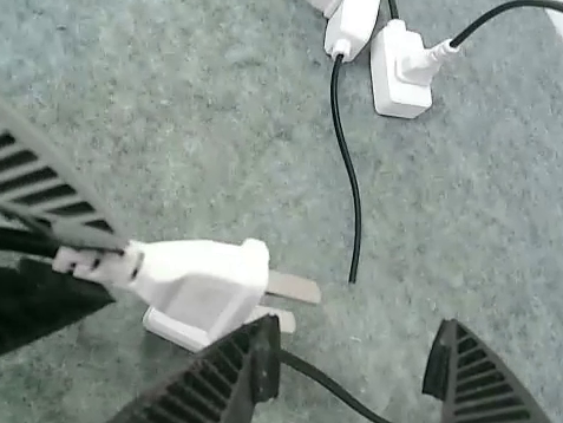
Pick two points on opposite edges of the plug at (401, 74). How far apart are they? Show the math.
Physical span ≈ 5.3 cm
Endpoints: (382, 113), (420, 36)
Span in the image = √((420 − 382)² + (113 − 36)²) = 86 px
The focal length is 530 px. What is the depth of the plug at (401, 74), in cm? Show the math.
Distance from the camera = focal length × physical span ÷ span in the image = 530 × 5.3 ÷ 86 = 32.7 cm
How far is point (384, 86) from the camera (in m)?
0.310
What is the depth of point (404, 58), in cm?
30.3
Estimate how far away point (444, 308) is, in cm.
30.4
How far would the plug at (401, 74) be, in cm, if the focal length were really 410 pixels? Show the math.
Distance from the camera = focal length × physical span ÷ span in the image = 410 × 5.3 ÷ 86 = 25.3 cm
